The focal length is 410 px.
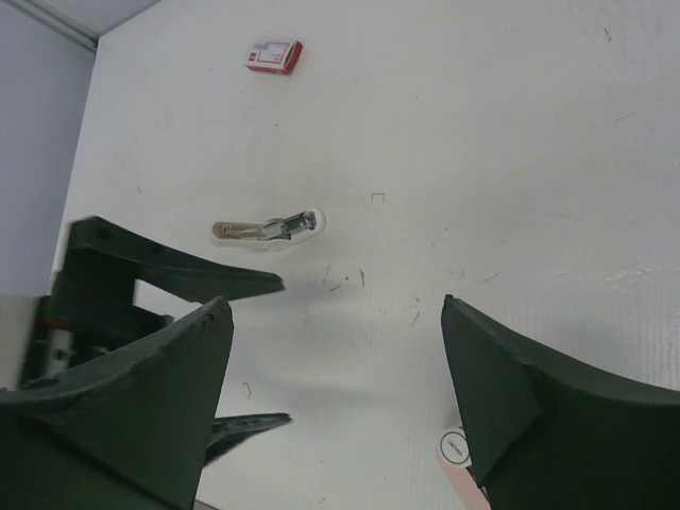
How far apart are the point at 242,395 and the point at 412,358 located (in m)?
0.189

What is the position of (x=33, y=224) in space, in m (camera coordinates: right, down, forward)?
(-0.564, -0.061, 0.748)

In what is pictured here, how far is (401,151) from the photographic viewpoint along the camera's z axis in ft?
1.235

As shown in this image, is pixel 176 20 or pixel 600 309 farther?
pixel 176 20

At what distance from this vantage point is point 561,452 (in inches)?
2.80

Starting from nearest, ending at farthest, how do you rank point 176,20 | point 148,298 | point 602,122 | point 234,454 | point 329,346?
point 602,122
point 329,346
point 234,454
point 148,298
point 176,20

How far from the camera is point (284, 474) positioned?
375 millimetres

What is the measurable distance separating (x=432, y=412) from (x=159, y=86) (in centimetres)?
59.9

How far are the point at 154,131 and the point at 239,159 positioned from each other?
204mm

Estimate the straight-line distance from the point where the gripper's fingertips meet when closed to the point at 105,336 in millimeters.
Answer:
153

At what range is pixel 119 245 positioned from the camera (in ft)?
0.766

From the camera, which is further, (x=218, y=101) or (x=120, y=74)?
(x=120, y=74)

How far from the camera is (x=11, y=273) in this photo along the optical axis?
0.719 meters

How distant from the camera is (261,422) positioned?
0.234m

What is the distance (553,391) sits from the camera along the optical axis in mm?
74

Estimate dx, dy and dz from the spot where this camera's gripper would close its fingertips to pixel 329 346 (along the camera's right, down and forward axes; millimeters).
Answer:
(-9, 63, 227)

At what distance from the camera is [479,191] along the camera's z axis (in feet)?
1.085

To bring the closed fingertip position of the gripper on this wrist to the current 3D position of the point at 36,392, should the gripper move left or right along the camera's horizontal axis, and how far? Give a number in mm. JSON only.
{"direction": "left", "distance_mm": 47}

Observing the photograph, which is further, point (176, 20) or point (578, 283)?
point (176, 20)

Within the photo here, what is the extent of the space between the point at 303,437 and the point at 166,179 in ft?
1.286

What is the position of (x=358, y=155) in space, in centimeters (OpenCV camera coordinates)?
(1.6, -9.9, 40.1)

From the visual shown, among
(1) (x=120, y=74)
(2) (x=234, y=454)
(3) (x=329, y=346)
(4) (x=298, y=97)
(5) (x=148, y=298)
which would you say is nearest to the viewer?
(3) (x=329, y=346)

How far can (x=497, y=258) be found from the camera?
313 mm

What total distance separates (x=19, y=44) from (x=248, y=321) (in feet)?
2.391

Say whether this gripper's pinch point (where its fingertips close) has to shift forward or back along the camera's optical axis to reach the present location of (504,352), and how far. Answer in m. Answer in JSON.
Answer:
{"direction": "back", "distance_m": 0.054}

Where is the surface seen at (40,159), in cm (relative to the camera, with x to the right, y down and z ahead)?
(-56.1, -18.3, 76.2)

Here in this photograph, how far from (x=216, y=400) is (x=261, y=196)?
35.2 cm
